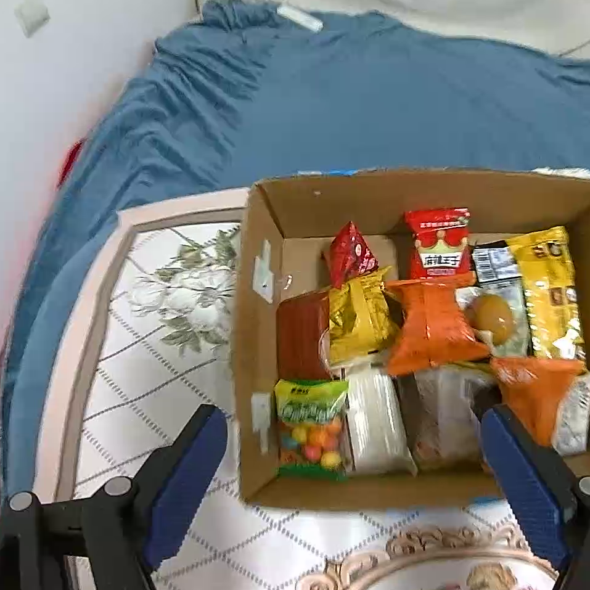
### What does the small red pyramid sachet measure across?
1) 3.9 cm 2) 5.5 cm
1

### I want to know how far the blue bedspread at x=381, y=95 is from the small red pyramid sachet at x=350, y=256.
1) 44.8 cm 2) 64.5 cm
2

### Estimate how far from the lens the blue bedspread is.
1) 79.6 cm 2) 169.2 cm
1

